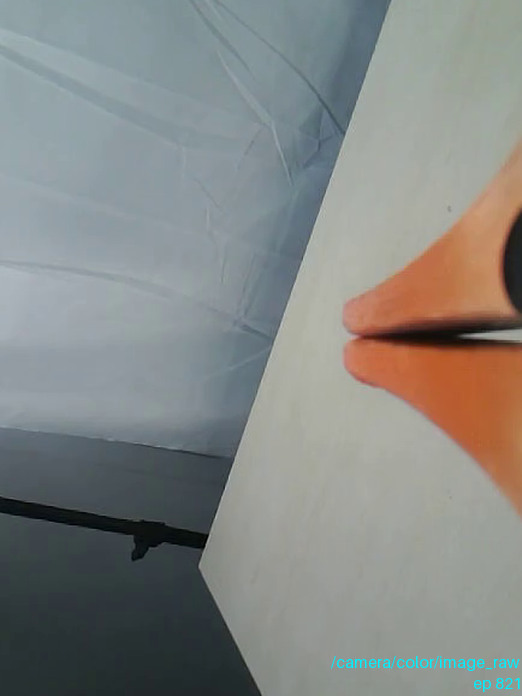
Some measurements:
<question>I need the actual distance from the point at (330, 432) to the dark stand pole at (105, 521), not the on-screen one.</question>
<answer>34.7 centimetres</answer>
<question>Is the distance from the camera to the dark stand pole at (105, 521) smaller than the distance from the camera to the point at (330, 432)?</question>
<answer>no</answer>
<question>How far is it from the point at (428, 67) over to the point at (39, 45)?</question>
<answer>39.8 centimetres</answer>
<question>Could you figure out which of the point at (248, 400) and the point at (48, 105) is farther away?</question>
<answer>the point at (248, 400)</answer>
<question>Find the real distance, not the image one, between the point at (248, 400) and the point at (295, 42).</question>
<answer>45.7 centimetres</answer>
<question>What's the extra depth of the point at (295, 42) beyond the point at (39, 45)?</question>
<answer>10.5 centimetres</answer>
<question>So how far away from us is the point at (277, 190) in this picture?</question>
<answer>75.6 centimetres</answer>
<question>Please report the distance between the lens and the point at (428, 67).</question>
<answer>58.8 centimetres</answer>
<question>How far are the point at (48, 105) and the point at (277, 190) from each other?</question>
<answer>28.5 centimetres</answer>
